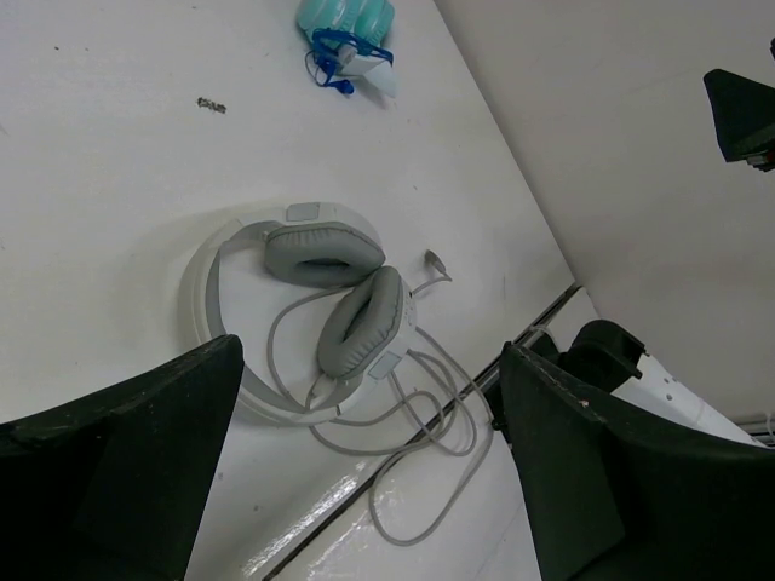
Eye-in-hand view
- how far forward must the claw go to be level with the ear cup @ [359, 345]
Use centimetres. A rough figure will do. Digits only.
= 13
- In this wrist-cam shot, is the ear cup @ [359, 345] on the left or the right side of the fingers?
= left
